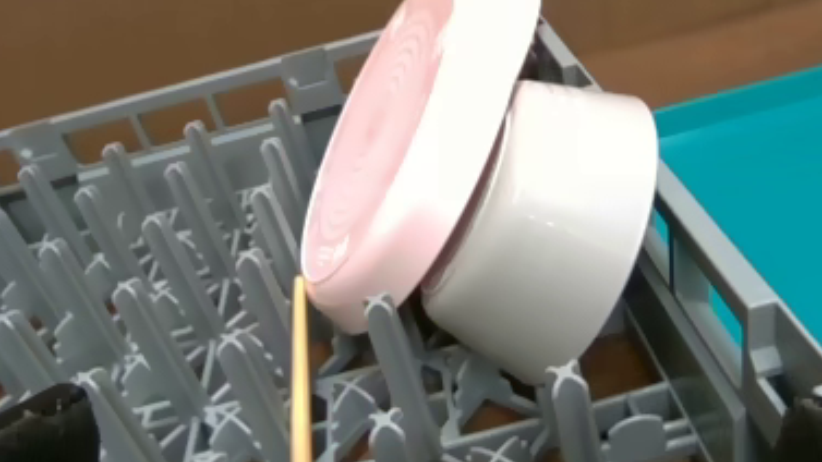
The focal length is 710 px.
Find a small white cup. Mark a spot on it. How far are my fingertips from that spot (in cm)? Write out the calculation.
Where the fingertips would meet: at (433, 424), depth ≈ 9.5 cm
Small white cup: at (528, 277), depth ≈ 22.8 cm
Forward = object depth - fingertip depth = 22.8 - 9.5 = 13.3 cm
Right of the fingertips ≈ 2.9 cm
Down from the fingertips ≈ 0.0 cm
Straight-line distance = √(forward² + right² + down²) = √(13.3² + 2.9² + 0.0²) = 13.6 cm
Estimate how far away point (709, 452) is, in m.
0.24
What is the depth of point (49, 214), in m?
0.48
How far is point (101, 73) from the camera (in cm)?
61.0
